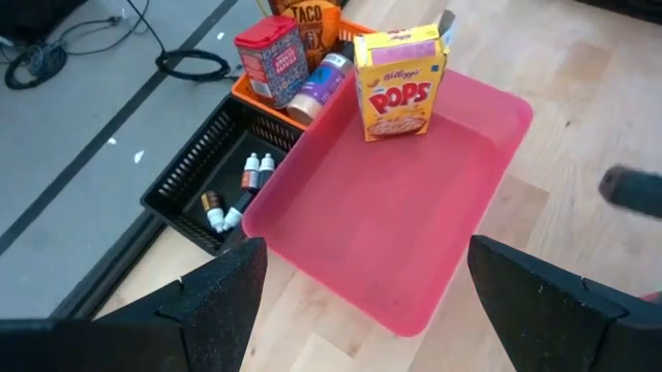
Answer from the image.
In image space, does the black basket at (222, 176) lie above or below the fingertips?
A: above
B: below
A
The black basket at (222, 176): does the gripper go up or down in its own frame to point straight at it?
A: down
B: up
A
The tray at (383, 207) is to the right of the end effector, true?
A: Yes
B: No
A
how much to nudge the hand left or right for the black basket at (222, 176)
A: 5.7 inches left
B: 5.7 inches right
A
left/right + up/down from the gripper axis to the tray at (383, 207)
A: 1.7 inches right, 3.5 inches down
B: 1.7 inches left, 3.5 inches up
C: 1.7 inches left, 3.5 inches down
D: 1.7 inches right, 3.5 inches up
A
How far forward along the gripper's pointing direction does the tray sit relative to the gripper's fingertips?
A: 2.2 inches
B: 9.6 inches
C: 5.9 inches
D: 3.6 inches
B
